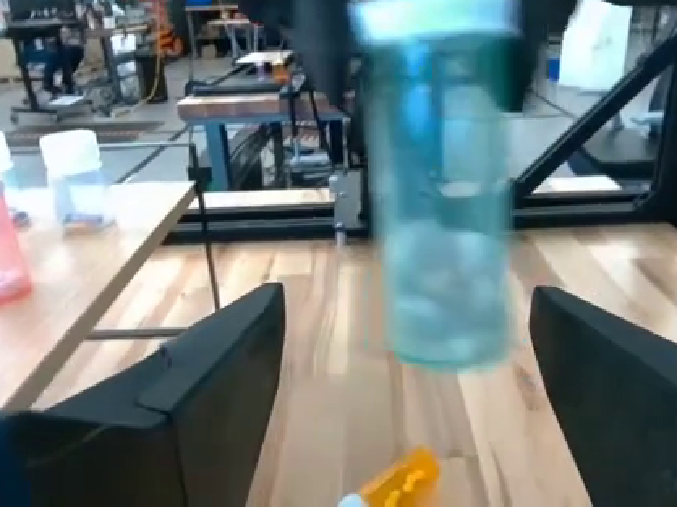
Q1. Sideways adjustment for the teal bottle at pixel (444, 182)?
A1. 0.003 meters to the right.

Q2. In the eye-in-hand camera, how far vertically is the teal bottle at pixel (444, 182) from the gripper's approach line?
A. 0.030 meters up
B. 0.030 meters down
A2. A. 0.030 meters up

